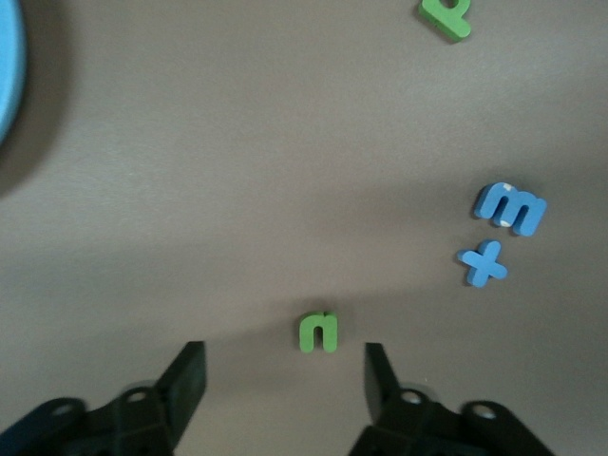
- How far should you strafe to line up with the blue plate near (15, 85)? No need to be exact.
- Left 14 centimetres
- Find: distance between gripper tips and the small green letter near (326, 320). No need to be exact.
- 7 centimetres
- Looking at the wrist feed, should the fingers be moved up or down to point at the blue plate near (15, 85)?
- Up
